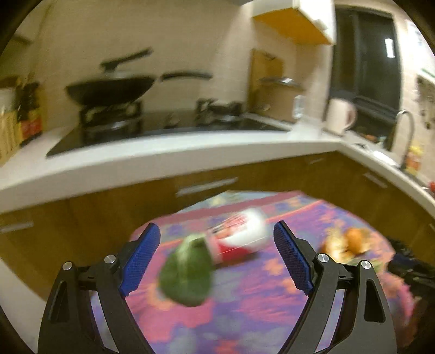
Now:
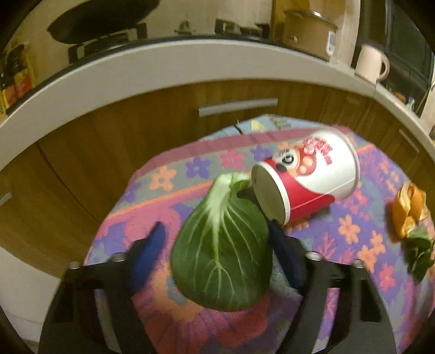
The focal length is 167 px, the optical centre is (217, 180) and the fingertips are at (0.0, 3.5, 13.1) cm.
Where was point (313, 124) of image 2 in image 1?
[264, 194]
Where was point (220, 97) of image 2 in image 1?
[194, 180]
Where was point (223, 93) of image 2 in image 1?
[195, 179]
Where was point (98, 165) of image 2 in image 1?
[108, 221]
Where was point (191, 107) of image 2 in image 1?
[173, 188]
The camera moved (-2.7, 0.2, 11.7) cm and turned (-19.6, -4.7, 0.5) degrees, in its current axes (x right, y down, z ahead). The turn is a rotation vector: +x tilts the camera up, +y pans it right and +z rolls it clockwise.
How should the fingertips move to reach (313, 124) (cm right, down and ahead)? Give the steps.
In image 1: (264, 194)
Lens distortion: too large to triangulate
Depth ≈ 24.7 cm
Right of the camera ≈ 16.9 cm
Down from the camera ≈ -9.8 cm
From the fingertips = (right, down, depth) - fingertips = (16.9, -9.8, 24.7) - (0.0, 3.5, 13.1) = (16.9, -13.3, 11.6) cm
Between the fingers? no
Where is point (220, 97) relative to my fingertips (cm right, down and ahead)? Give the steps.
In image 1: (194, 180)
Lens distortion: too large to triangulate
Depth ≈ 21.3 cm
Right of the camera ≈ 0.5 cm
Down from the camera ≈ -11.4 cm
From the fingertips = (right, down, depth) - fingertips = (0.5, -11.4, 21.3) - (0.0, 3.5, 13.1) = (0.5, -14.9, 8.2) cm
Between the fingers? no
